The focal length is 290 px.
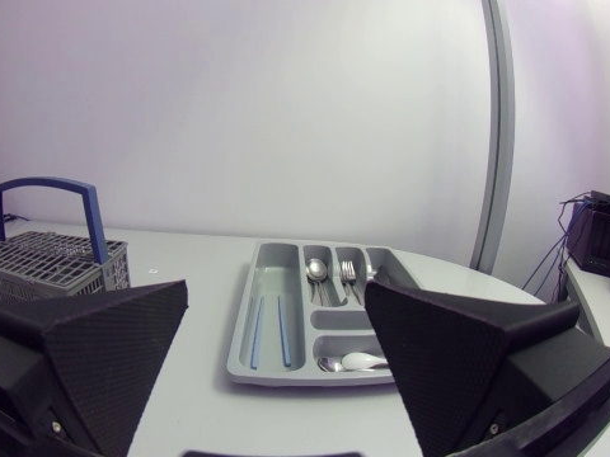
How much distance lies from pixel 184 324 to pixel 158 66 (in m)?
0.695

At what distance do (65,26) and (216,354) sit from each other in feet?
3.631

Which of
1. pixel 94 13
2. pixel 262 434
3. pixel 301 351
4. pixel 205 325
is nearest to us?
pixel 262 434

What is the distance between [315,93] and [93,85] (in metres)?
0.681

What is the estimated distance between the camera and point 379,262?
60.7 cm

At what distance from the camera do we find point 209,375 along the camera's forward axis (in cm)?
28.9

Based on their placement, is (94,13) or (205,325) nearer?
(205,325)

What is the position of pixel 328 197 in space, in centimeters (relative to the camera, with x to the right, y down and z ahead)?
(6.6, -8.7, 80.8)

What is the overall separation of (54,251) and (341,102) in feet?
2.421

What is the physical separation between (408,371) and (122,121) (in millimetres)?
888

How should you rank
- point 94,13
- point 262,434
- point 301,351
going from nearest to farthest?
point 262,434, point 301,351, point 94,13

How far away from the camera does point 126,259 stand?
1.062ft

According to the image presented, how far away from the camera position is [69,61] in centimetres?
57.7

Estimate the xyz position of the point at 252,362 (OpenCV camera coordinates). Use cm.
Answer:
(-6.0, 16.1, 31.6)

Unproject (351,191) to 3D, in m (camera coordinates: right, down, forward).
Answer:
(0.132, -0.105, 0.810)

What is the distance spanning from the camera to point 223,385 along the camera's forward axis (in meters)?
0.277

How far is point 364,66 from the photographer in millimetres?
712

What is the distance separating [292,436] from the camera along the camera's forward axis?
8.73 inches

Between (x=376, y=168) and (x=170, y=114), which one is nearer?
(x=170, y=114)

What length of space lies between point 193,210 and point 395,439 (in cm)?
73.6

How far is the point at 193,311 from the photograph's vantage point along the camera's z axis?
410mm

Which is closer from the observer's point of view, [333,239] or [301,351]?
[301,351]

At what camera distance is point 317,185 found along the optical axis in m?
0.795
